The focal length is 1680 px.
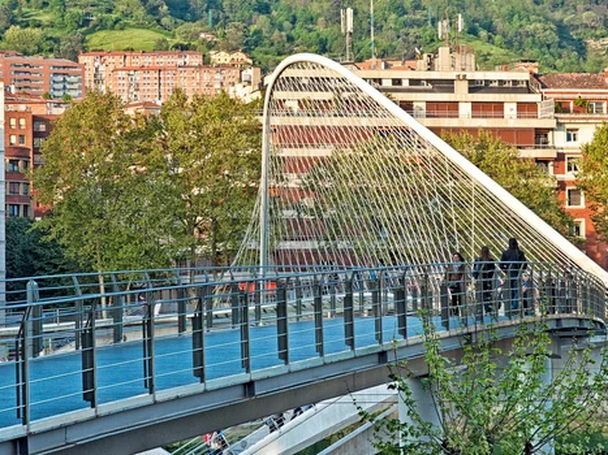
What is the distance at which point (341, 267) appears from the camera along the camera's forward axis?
32727 mm

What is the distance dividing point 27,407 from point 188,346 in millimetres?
6552

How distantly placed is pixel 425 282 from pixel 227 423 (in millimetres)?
6519

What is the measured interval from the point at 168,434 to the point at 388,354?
5.71 metres

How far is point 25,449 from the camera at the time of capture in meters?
13.4

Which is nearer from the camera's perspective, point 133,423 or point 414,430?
point 133,423

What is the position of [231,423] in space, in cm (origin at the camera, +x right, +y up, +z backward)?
(-74, -198, -1703)

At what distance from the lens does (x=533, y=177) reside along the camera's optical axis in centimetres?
7728

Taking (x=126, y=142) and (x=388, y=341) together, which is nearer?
(x=388, y=341)

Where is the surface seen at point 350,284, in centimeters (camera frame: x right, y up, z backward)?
(54, -66, -1955)

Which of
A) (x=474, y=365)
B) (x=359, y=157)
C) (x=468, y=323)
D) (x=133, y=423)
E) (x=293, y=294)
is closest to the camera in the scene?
(x=133, y=423)

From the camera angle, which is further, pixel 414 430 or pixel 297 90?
pixel 297 90

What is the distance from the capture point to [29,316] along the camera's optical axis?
13348 millimetres

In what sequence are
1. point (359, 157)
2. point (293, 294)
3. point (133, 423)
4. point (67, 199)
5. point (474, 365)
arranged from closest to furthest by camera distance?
point (133, 423) < point (474, 365) < point (293, 294) < point (359, 157) < point (67, 199)

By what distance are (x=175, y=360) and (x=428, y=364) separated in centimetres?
397

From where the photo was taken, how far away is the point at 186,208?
72208 millimetres

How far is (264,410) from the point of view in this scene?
17.9 metres

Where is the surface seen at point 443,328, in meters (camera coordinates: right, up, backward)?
(2.00, -1.45, -24.16)

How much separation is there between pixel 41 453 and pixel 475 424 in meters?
7.17

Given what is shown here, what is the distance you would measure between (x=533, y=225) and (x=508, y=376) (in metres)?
15.3

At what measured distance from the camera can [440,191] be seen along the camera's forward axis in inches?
2672

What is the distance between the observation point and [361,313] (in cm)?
3021

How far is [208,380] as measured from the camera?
16.2 meters
